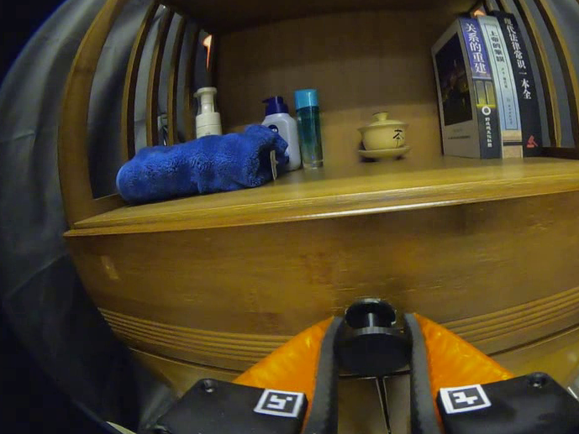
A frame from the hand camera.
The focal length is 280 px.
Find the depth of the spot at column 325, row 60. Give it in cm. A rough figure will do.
45
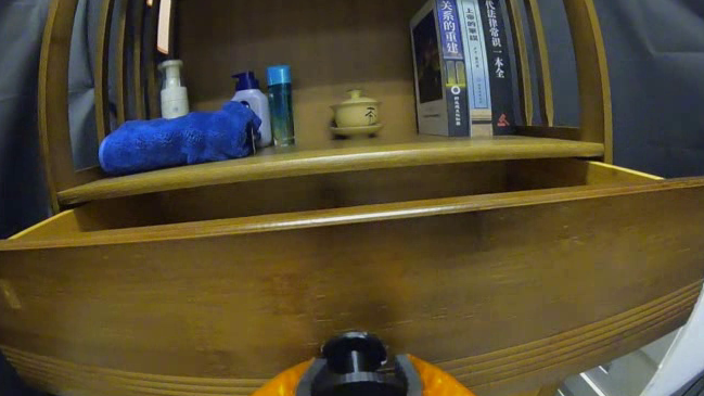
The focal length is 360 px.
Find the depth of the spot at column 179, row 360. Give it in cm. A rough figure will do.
14
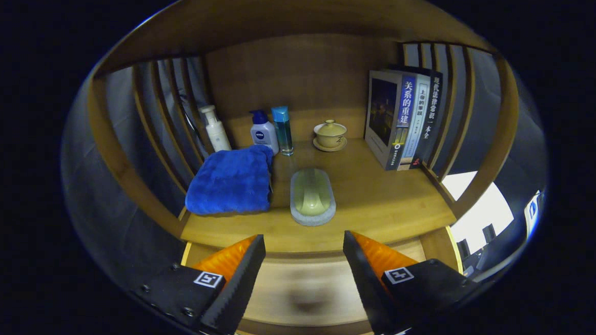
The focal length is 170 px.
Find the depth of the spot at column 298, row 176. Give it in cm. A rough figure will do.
32
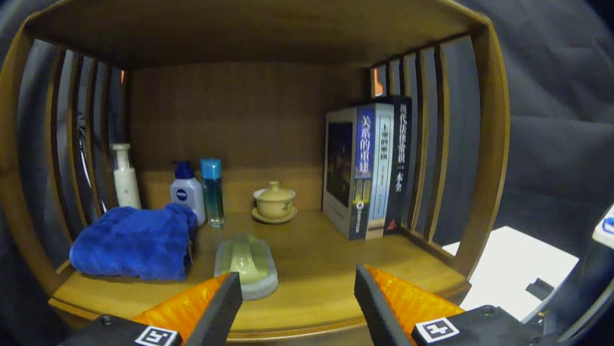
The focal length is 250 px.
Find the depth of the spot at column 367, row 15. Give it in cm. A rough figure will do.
25
